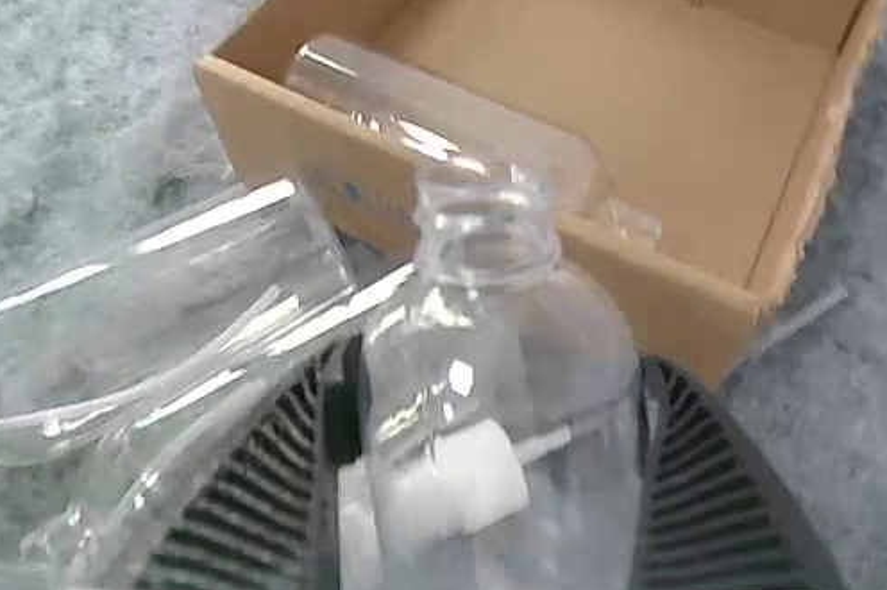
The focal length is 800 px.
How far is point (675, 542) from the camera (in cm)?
9.0
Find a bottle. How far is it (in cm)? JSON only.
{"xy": [501, 363], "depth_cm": 12.3}
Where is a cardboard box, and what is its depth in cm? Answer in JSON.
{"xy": [666, 6], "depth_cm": 30.7}
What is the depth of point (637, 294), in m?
0.194
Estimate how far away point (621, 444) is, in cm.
12.3
